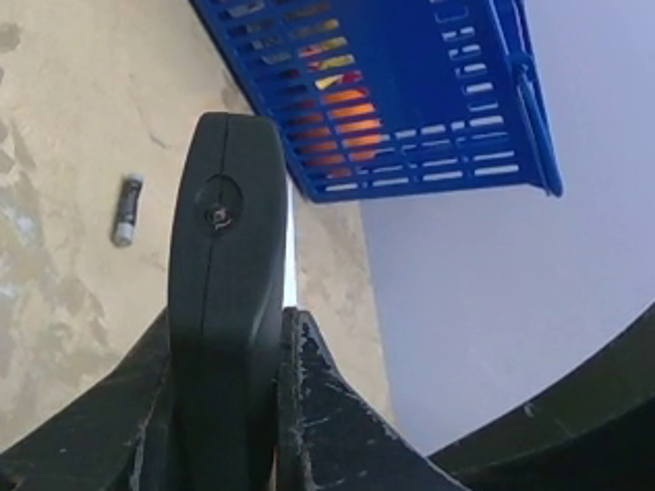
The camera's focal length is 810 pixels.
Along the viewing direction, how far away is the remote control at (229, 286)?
9.5 centimeters.
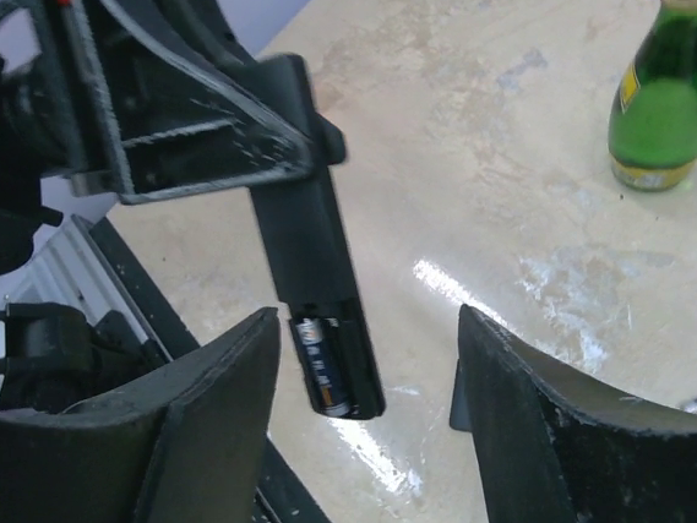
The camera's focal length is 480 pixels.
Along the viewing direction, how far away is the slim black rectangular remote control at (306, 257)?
19.0 centimeters.
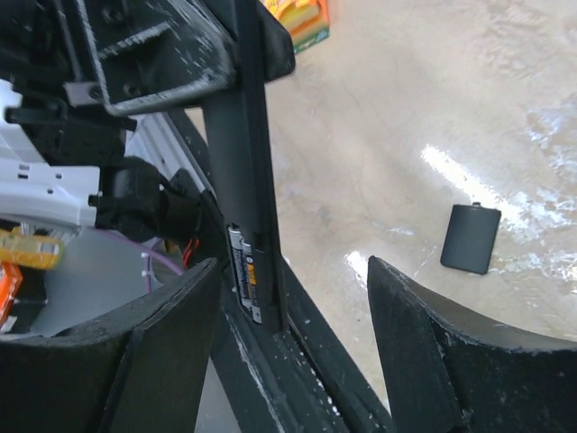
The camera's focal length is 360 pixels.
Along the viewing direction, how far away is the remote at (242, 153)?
12.8 centimeters.
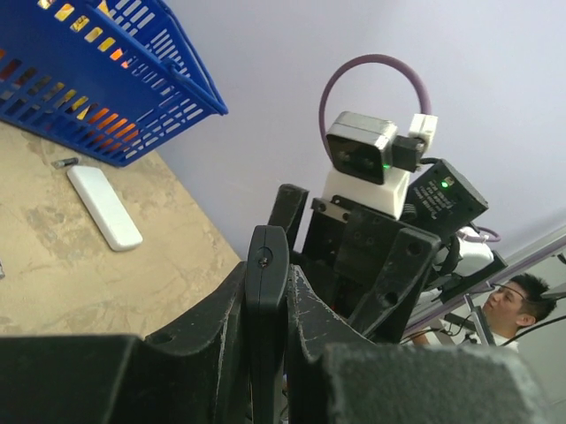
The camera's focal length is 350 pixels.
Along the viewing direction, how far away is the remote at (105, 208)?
46.7 centimeters.
